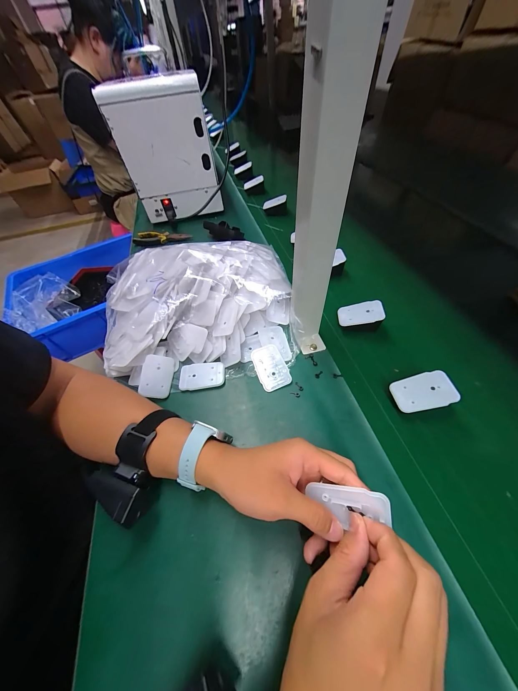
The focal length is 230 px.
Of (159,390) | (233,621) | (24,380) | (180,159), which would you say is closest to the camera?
(233,621)

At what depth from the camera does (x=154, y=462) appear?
248 mm

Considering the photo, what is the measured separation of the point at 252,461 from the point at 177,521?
12.9 cm

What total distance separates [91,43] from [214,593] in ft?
5.526

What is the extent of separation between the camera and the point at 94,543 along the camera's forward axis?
249mm

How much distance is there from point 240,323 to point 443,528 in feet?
1.150

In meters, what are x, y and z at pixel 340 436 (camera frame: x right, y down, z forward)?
(0.105, 0.117, 0.300)

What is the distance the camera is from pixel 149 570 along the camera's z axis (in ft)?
0.787

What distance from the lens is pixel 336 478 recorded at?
0.210m

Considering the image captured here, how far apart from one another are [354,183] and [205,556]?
61.15 inches

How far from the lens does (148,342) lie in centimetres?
37.3

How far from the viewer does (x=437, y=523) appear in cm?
24.8

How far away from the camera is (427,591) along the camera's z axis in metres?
0.144

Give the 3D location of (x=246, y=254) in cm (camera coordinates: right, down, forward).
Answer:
(-2.2, -16.0, 41.0)

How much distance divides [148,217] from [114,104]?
0.229 metres

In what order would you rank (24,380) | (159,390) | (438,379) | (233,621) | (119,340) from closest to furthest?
(233,621) < (24,380) < (438,379) < (159,390) < (119,340)

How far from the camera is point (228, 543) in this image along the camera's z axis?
24.6cm

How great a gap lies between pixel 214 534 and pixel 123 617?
4.01 inches

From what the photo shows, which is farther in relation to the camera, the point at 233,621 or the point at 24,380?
the point at 24,380

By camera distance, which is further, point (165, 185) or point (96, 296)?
point (96, 296)

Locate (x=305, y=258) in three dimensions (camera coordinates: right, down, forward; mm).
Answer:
(100, -185, 500)

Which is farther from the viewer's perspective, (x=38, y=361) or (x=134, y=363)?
(x=134, y=363)

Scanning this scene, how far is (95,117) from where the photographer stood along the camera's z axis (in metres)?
1.015
